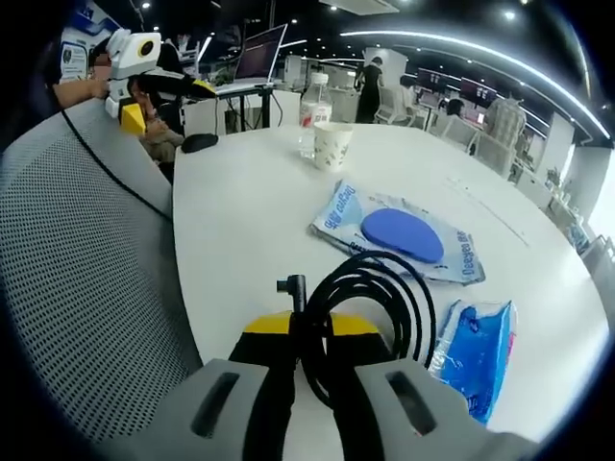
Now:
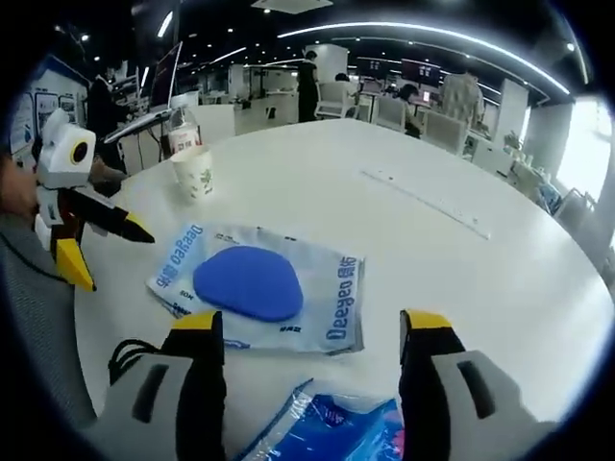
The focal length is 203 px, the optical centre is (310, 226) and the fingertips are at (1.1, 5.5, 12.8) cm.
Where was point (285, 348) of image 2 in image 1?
[440, 277]
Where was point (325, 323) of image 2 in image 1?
[459, 265]
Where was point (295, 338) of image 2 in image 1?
[445, 272]
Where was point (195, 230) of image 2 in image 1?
[349, 189]
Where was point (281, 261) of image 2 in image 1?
[424, 224]
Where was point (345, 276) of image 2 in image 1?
[463, 241]
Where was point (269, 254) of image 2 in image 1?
[415, 218]
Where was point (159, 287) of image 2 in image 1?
[328, 229]
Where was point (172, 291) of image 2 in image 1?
[344, 233]
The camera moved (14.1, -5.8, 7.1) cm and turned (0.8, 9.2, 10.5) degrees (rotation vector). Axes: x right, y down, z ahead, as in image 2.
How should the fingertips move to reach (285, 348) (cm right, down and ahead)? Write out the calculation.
In image 1: (440, 277)
Lens distortion: too large to triangulate
Depth ≈ 13.6 cm
Right of the camera ≈ -1.9 cm
Down from the camera ≈ 9.4 cm
From the fingertips = (right, down, depth) − fingertips = (-1.9, 9.4, 13.6) − (1.1, 5.5, 12.8) = (-3.0, 3.9, 0.8) cm
Between the fingers? no
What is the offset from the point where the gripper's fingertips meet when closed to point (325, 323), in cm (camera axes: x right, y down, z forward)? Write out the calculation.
In image 1: (459, 265)
Lens distortion: too large to triangulate
Depth ≈ 15.0 cm
Right of the camera ≈ 1.2 cm
Down from the camera ≈ 7.8 cm
From the fingertips = (right, down, depth) − fingertips = (1.2, 7.8, 15.0) − (1.1, 5.5, 12.8) = (0.1, 2.3, 2.2) cm
Between the fingers? no
